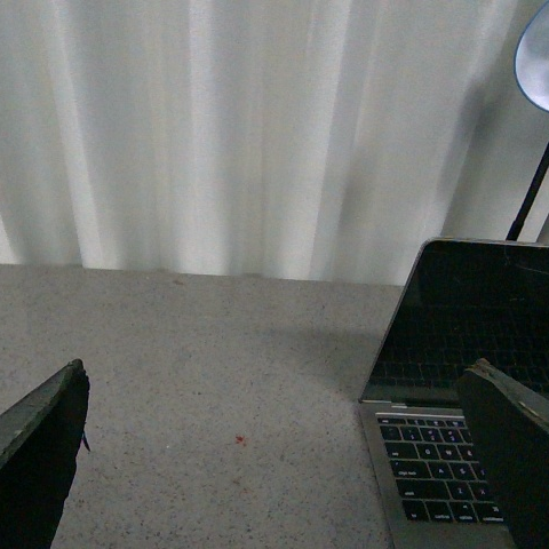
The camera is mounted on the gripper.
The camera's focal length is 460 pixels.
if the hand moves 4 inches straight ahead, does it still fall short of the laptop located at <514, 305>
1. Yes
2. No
1.
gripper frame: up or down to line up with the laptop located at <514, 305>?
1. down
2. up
1.
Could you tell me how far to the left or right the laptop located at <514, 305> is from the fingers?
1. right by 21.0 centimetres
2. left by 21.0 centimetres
1.
